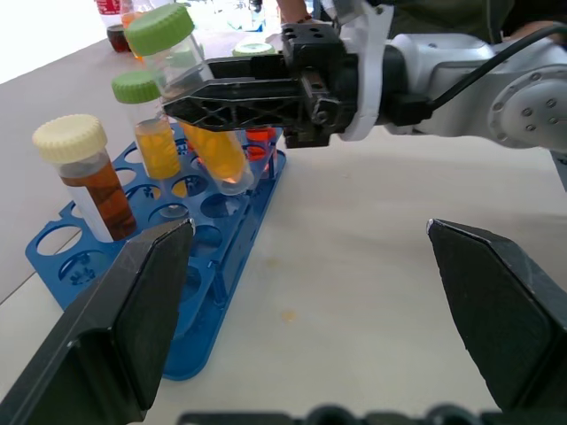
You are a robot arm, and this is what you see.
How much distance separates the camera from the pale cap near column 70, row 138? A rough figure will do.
Roughly 19 centimeters.
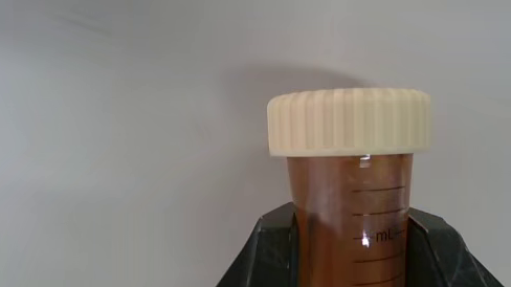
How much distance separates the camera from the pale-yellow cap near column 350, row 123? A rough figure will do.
Roughly 8 centimeters.
